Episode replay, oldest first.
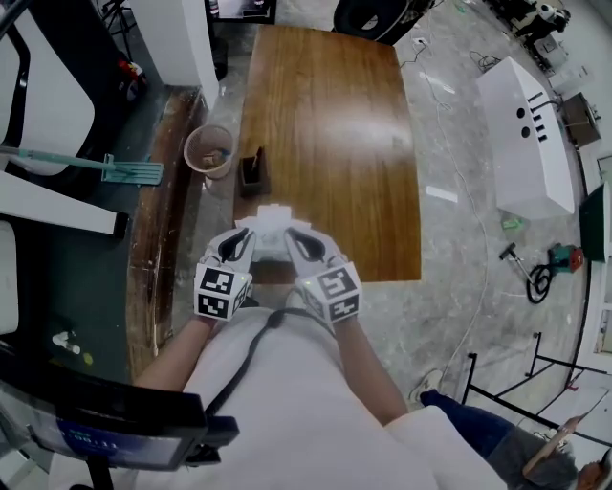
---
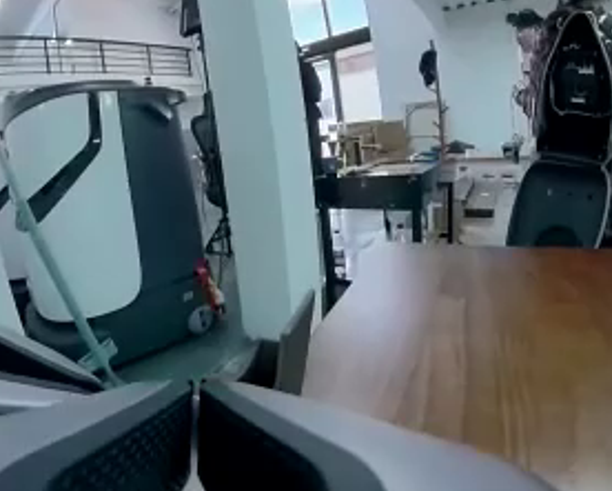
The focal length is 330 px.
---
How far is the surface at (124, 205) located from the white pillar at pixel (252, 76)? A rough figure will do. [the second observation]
approx 59 cm
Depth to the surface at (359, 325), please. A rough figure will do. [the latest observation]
About 55 cm from the camera.
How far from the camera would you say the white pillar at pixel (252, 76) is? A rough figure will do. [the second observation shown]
94 cm or so.
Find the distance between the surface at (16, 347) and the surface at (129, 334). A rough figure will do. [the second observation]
Looks like 106 cm.
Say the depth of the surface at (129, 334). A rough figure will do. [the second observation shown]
105 cm.
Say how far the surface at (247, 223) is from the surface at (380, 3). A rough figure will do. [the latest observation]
Close to 591 cm.
